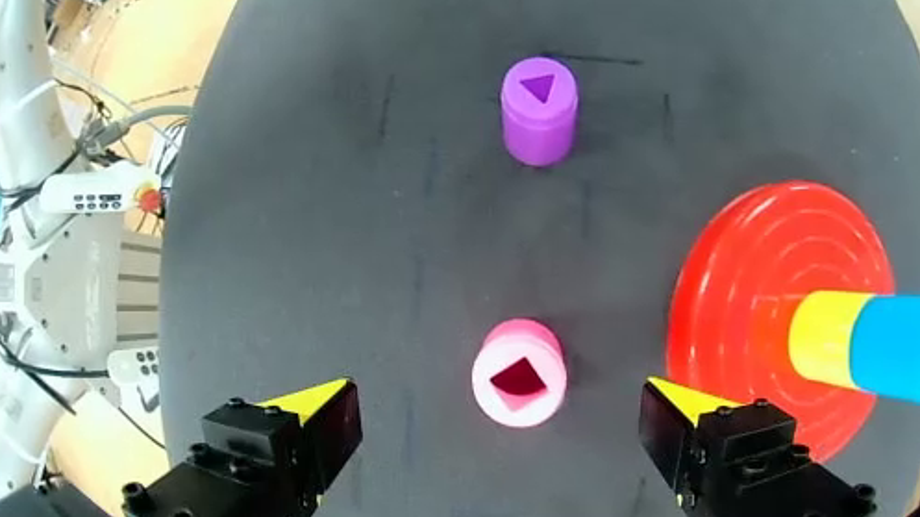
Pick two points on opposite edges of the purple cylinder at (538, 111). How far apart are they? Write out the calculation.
True size ≈ 3.1 cm
Edges: (502, 111), (578, 111)
Size in pixels = 578 - 502 = 76 px
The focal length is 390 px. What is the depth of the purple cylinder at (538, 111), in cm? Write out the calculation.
Distance = focal length · true size / size in pixels = 390 · 3.1 / 76 = 15.9 cm
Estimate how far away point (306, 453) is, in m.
0.071
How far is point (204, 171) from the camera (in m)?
0.221
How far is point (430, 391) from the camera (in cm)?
19.6
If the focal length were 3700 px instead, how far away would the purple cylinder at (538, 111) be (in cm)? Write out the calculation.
Distance = focal length · true size / size in pixels = 3700 · 3.1 / 76 = 150.9 cm
